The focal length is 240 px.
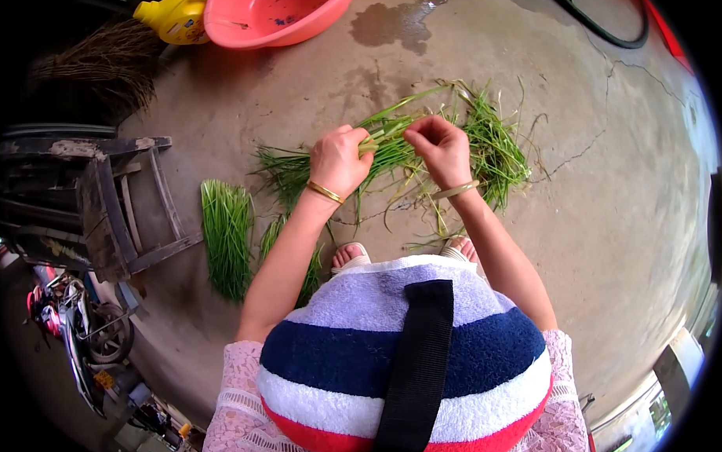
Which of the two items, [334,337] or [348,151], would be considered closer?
[334,337]

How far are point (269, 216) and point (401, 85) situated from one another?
0.41 m

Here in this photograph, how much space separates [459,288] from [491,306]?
0.092ft

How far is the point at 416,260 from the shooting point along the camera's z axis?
0.15 metres

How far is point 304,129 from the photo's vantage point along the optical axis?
46.1 centimetres

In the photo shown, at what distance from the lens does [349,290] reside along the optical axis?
16.8 cm

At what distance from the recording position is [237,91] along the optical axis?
0.46 m

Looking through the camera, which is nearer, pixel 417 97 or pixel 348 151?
pixel 348 151

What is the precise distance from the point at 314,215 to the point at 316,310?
0.470 feet

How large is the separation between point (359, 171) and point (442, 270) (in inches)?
7.64

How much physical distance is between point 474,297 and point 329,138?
0.781 ft

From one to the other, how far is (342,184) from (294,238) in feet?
0.29

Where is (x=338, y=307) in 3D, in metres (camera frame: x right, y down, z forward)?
(-0.016, 0.057, 0.164)

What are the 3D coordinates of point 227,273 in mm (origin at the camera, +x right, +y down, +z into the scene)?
(-372, 131, 591)

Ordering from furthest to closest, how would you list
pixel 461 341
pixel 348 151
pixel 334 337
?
pixel 348 151
pixel 334 337
pixel 461 341

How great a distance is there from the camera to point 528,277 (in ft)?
0.77

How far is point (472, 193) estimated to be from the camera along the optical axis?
10.59 inches

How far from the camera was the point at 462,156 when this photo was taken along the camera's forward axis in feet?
0.88

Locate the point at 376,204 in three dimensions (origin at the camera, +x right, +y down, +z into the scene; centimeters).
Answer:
(3.2, -4.3, 49.0)

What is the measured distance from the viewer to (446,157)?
0.874 ft

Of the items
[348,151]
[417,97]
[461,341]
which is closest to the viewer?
[461,341]

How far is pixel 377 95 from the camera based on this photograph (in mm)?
420

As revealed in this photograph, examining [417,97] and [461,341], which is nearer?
[461,341]
